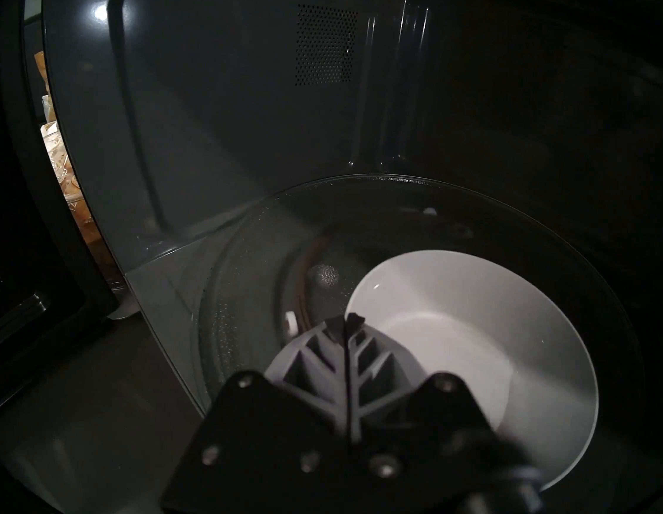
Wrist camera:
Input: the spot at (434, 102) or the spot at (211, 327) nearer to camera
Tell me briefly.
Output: The spot at (211, 327) is closest.
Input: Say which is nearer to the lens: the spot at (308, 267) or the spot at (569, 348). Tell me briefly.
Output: Pretty sure it's the spot at (569, 348).
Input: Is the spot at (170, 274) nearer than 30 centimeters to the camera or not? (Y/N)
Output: Y
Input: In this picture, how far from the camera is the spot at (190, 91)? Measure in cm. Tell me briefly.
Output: Roughly 17.9 centimeters from the viewpoint.
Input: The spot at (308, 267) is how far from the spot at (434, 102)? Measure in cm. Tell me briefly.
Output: 25.0 centimeters or so.
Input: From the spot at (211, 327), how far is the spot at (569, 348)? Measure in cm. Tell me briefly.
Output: The distance is about 20.5 centimeters.
